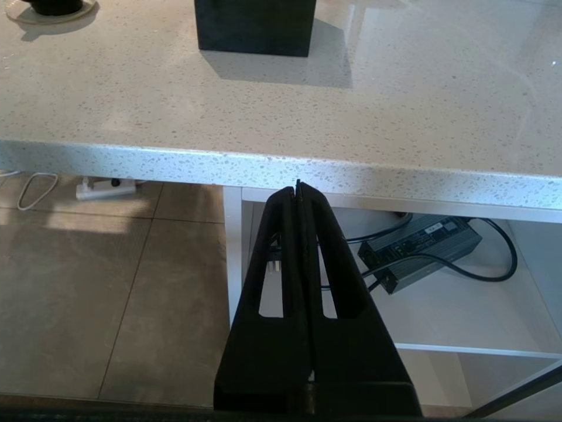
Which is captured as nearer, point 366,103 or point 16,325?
point 366,103

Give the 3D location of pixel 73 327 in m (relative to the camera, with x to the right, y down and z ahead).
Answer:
(-0.537, 0.302, 0.954)

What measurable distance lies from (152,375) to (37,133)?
2.492 ft

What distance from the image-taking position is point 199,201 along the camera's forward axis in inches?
48.24

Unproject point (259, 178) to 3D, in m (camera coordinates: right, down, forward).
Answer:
(-0.019, -0.029, 0.336)

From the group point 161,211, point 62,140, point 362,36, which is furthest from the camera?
point 161,211

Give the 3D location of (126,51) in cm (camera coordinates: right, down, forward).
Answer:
(-16.9, -17.4, 40.8)

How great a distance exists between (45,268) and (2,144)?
0.881 meters

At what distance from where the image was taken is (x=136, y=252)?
1.086 metres

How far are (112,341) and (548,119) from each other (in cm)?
98.7

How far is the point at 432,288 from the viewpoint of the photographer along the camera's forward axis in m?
0.665

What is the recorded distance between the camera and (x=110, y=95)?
1.164 feet

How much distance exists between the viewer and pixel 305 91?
386 millimetres

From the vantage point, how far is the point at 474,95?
411mm

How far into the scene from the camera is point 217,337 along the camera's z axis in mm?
968

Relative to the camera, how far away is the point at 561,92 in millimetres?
430

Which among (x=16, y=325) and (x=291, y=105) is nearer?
(x=291, y=105)

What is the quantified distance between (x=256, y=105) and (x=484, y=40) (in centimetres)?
33.3

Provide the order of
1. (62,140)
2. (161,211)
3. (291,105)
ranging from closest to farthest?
(62,140) → (291,105) → (161,211)

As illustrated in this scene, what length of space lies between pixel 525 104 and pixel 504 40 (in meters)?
0.142

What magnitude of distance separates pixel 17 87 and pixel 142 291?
0.757 m

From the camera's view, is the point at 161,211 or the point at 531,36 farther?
the point at 161,211

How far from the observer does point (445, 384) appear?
1008mm
